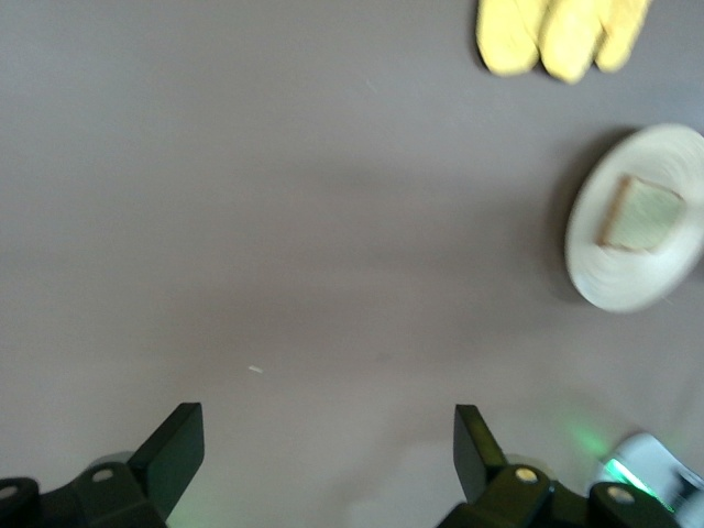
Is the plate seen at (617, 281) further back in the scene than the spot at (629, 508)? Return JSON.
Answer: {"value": true}
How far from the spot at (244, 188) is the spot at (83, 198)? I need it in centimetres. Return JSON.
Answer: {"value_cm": 16.8}
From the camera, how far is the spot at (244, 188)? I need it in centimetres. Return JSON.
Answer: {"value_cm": 49.8}
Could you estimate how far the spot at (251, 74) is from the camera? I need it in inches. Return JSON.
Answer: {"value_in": 18.2}
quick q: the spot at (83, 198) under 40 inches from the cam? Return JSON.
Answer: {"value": true}
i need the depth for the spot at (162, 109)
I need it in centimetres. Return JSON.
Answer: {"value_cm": 44.5}
